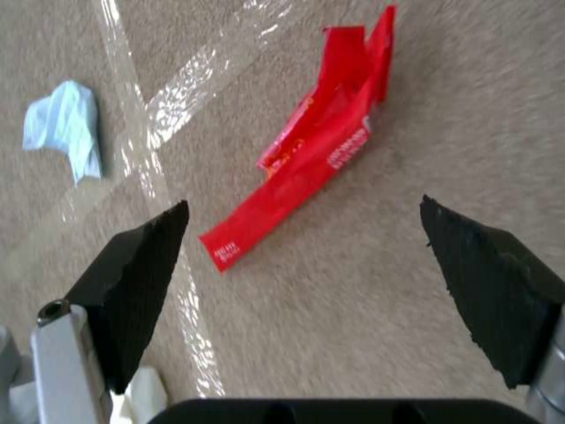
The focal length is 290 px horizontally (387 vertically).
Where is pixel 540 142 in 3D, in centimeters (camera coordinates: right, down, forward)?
(14.7, -2.9, 16.3)

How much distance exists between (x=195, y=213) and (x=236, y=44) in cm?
12.8

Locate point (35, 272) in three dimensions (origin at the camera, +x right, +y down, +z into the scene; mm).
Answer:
(-411, 77, 471)

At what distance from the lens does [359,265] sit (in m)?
0.218

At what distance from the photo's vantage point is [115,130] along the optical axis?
1.111 feet

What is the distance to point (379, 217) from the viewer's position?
0.208 meters

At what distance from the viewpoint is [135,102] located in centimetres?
31.8

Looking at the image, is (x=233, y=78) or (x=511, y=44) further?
(x=233, y=78)

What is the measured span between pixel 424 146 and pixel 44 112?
0.445m

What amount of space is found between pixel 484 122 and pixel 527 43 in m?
0.036

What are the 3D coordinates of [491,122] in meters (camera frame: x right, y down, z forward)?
(0.126, -0.040, 0.172)

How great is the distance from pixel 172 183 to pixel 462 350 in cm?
27.9

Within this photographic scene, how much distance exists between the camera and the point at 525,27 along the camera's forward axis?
16.2cm

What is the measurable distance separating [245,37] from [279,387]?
0.777 feet

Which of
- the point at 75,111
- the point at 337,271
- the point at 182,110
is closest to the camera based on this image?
the point at 337,271

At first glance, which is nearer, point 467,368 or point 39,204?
point 467,368

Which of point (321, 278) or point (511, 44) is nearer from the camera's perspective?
point (511, 44)

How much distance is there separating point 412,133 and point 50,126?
416mm

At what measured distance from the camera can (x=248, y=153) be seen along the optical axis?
0.256 meters

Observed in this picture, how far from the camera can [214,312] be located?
0.292 m

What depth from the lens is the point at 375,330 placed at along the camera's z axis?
21.7 centimetres

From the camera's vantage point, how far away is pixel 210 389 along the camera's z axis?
1.001ft

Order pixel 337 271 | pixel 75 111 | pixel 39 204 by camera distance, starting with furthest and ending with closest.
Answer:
pixel 39 204 → pixel 75 111 → pixel 337 271
